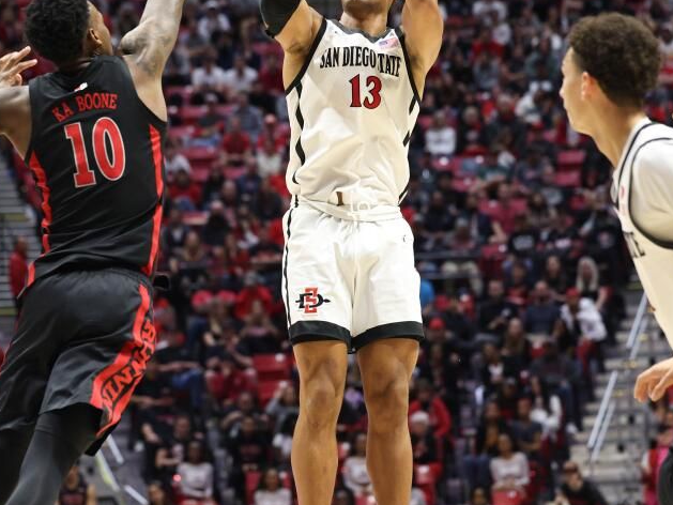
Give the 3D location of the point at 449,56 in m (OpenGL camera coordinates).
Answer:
(1.70, 2.94, -25.42)

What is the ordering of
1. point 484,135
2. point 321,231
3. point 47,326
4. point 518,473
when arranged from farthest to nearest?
1. point 484,135
2. point 518,473
3. point 321,231
4. point 47,326

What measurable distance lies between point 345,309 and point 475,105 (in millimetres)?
17016

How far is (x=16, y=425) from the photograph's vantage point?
607 cm

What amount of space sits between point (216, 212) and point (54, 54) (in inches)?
594

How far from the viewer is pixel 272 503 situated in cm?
1719

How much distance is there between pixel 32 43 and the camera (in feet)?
21.0

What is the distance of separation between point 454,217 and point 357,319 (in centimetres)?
1426

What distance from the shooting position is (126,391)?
6.15 meters

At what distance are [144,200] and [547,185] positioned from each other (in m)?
16.1

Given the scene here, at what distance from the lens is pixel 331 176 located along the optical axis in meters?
7.42

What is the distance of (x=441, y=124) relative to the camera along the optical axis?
2343 cm

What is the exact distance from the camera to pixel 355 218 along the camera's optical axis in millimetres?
7413

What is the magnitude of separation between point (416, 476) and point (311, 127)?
415 inches

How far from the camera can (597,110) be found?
5084 millimetres

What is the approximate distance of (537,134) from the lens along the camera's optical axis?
2314 cm

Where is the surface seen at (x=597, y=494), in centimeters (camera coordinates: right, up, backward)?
(258, -239, -1681)

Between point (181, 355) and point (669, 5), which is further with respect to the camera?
point (669, 5)

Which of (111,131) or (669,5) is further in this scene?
(669,5)

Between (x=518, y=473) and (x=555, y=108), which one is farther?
(x=555, y=108)

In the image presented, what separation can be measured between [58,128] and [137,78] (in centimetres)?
40

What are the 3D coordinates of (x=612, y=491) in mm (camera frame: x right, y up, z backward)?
(2959, -2564, -18262)

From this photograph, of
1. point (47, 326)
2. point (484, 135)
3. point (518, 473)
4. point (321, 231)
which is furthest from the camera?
point (484, 135)
